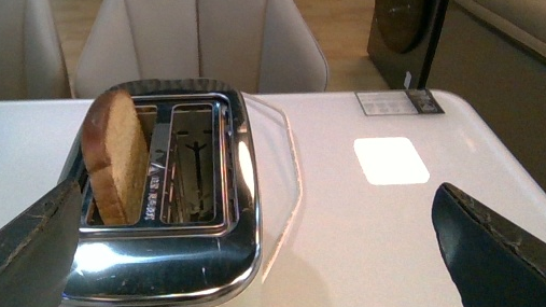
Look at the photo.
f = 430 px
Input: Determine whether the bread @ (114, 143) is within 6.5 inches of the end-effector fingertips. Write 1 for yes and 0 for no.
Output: 0
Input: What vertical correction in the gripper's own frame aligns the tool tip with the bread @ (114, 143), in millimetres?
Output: 117 down
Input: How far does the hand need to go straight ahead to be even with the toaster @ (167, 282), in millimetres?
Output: 87
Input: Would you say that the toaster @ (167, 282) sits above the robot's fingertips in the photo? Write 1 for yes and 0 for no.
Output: 0
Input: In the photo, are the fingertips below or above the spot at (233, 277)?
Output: above
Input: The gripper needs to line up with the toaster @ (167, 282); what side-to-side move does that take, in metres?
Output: 0.039 to the left
